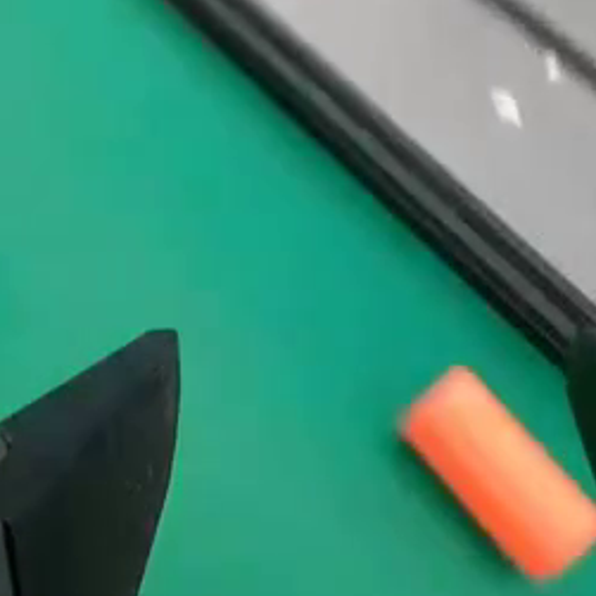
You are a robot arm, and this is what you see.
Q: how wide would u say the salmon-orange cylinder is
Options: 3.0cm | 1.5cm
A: 3.0cm
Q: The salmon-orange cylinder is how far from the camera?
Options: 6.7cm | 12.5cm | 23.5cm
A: 23.5cm
